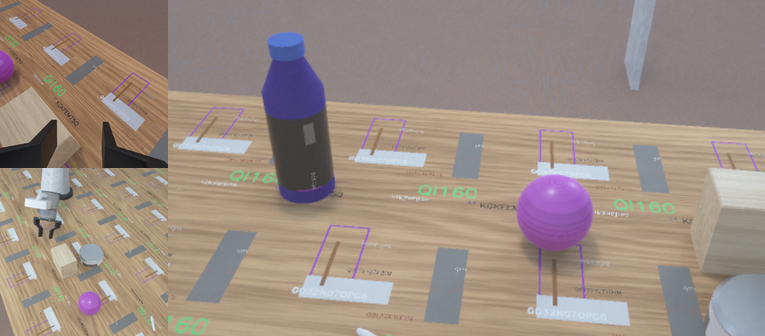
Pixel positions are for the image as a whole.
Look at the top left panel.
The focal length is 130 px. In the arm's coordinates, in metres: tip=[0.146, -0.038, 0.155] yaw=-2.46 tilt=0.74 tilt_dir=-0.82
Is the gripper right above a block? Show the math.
Block: pixel (28, 123)
Spot straight below the gripper: (91, 152)
Offset right in the image ≈ -0.062 m
Offset up in the image ≈ 0.018 m
Image right, in the arm's axes = (cos(yaw), sin(yaw)) = (cos(-2.46), sin(-2.46)) = (-0.777, -0.630)
Image up, in the arm's axes = (-sin(yaw), cos(yaw)) = (0.630, -0.777)
Move = offset right × image right + offset up × image up = -0.062 × (-0.777, -0.630) + 0.018 × (0.630, -0.777) = (0.060, 0.025) m
New position = tip + move = (0.146, -0.038) + (0.060, 0.025) = (0.206, -0.013) m
Length of the move = √(0.060² + 0.025²) = 0.065 m
Lined up (within 0.02 m)? 0.065 ≥ 0.02, so no
